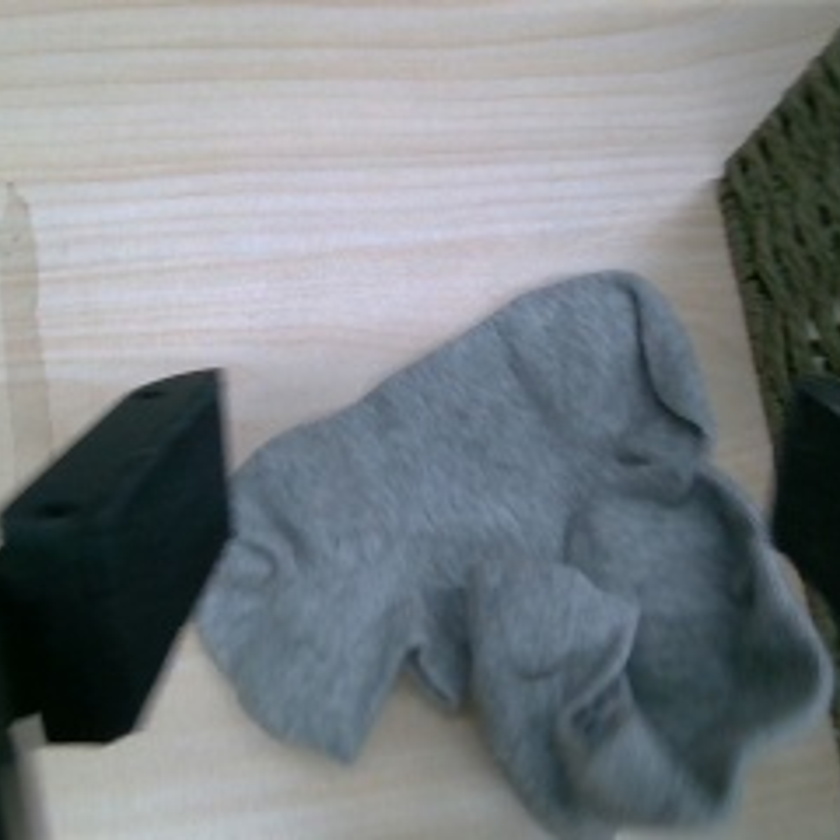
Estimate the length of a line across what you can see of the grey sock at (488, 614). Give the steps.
Real size ≈ 14.0 cm
Edges: (254, 717), (745, 502)
Size in pixels = √((745 − 254)² + (717 − 502)²) = 536 px
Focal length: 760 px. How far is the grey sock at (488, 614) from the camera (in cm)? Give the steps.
Distance from the camera = focal length × real size ÷ size in pixels = 760 × 14.0 ÷ 536 = 19.9 cm
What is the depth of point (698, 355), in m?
0.222
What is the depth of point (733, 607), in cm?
20.3
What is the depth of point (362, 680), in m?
0.192
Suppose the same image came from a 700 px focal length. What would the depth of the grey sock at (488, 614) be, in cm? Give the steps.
Distance from the camera = focal length × real size ÷ size in pixels = 700 × 14.0 ÷ 536 = 18.3 cm
